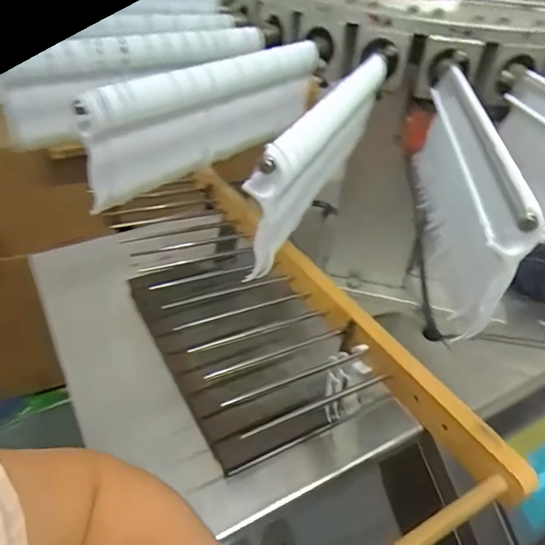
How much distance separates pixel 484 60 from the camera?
362 millimetres

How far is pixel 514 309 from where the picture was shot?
1.998 feet

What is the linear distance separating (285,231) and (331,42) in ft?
0.759

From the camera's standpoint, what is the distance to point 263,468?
1.448 feet

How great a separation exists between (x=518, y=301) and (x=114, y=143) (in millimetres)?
540

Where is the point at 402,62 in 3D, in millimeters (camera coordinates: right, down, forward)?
(103, -167, 378)

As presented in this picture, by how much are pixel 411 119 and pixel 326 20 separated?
4.21 inches

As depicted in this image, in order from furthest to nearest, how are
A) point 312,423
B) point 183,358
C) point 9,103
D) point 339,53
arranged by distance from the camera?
1. point 183,358
2. point 312,423
3. point 339,53
4. point 9,103

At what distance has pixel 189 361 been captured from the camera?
0.509 meters

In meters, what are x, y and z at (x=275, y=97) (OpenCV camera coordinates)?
(0.003, -0.140, 0.380)

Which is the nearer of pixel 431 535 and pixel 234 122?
pixel 431 535

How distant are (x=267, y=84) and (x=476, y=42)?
15.8cm

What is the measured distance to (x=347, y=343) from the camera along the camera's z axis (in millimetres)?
408

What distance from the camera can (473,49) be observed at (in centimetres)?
35.9

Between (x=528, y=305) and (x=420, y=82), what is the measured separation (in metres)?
0.369

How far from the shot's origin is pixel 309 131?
0.816 feet

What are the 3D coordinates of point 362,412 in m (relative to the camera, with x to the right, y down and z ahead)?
(0.092, 0.143, 0.486)

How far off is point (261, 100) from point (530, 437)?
18.10 inches

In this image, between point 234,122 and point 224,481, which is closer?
point 234,122

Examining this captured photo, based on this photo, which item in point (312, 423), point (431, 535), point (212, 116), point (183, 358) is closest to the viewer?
point (431, 535)

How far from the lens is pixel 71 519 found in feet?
0.896

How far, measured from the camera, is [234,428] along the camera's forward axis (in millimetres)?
458

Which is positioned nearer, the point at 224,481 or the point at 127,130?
the point at 127,130
